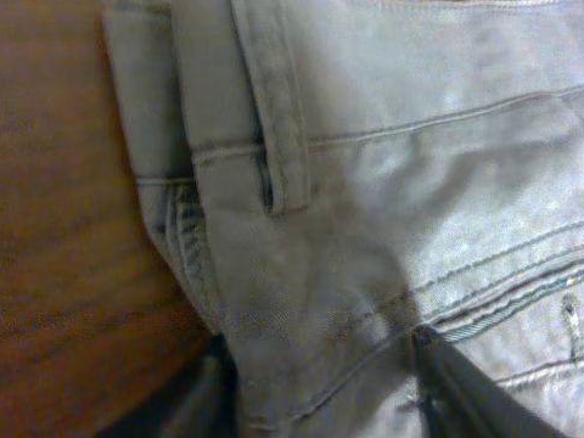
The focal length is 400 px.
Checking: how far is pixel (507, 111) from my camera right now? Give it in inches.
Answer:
The camera is 4.5 inches from pixel (507, 111).
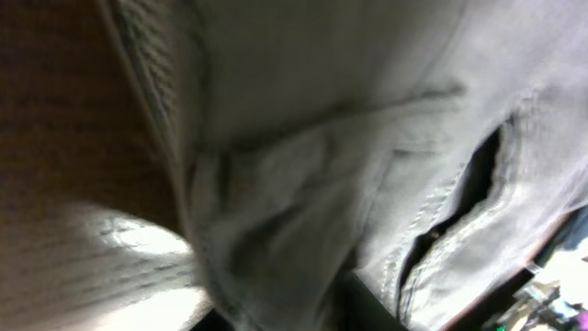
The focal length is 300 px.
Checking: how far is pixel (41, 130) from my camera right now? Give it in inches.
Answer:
The camera is 1.9 inches from pixel (41, 130).
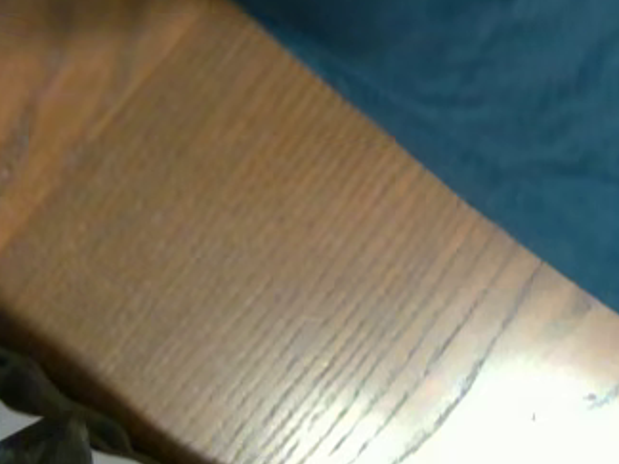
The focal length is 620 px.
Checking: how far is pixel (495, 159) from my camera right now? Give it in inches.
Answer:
The camera is 8.3 inches from pixel (495, 159).
